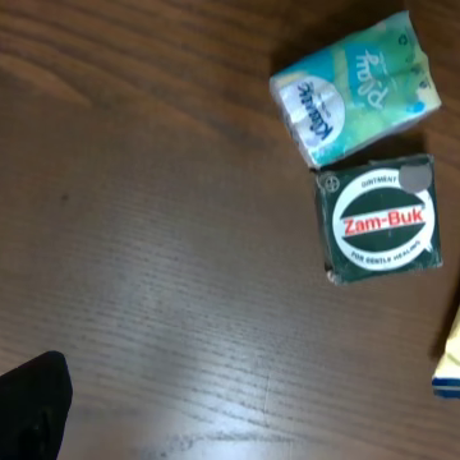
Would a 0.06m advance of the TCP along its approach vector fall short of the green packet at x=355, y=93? Yes.
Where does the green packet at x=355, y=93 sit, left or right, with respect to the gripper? I'm going with right.
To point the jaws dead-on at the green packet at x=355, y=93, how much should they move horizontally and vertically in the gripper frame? You'd move 0.044m right and 0.043m up.
